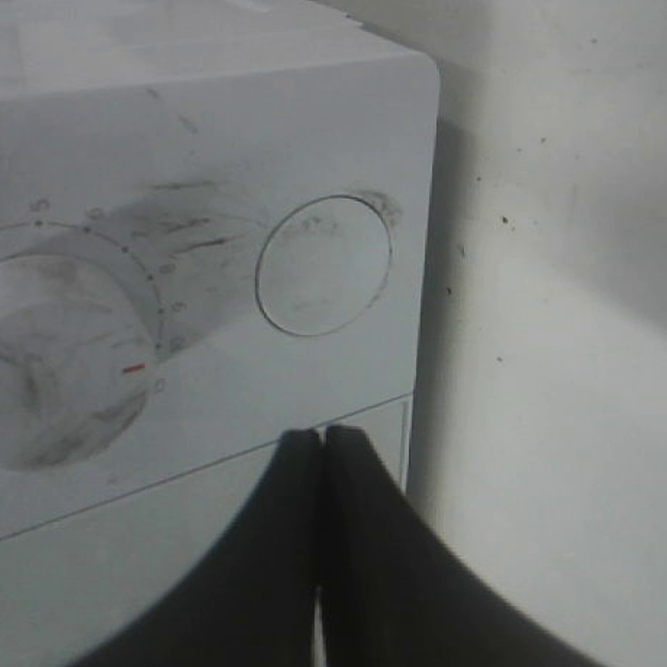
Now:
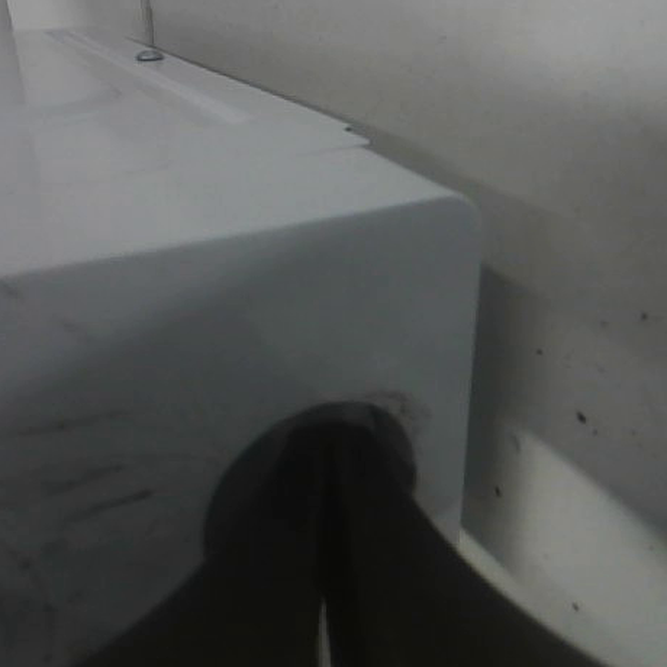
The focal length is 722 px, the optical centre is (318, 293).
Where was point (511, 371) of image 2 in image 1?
[460, 198]
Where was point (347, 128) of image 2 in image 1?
[346, 15]
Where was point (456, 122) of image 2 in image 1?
[426, 14]
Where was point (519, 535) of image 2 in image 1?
[463, 319]
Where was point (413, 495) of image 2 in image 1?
[389, 270]
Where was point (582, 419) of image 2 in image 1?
[505, 221]
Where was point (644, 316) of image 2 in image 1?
[543, 140]
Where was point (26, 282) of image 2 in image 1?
[161, 88]
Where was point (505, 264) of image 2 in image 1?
[458, 118]
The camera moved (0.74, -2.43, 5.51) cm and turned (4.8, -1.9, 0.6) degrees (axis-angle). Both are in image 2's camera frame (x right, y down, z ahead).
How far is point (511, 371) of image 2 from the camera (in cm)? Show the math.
In image 1: (460, 198)
Lens distortion: small
With the camera's turn undone = (460, 198) rotated by (-4.8, 1.9, -0.6) degrees = (483, 257)
Disparity in y = 257 − 371 = -114 px
Pixels from centre = 257 − 293 = -36 px
Depth = (focal length × move down − pixels from centre × move ahead) / disparity = (722 × (-2.43) − (-36) × 5.51) / (-114) = (-1754.46 − (-198.36)) / (-114) = -1556.1 / (-114) = 13.6 cm
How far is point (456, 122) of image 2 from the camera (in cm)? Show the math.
In image 1: (426, 14)
Lens distortion: small
With the camera's turn undone = (426, 14) rotated by (-4.8, 1.9, -0.6) degrees = (445, 79)
Disparity in y = 79 − 122 = -43 px
Pixels from centre = 79 − 293 = -214 px
Depth = (focal length × move down − pixels from centre × move ahead) / disparity = (722 × (-2.43) − (-214) × 5.51) / (-43) = (-1754.46 − (-1179.14)) / (-43) = -575.32 / (-43) = 13.4 cm
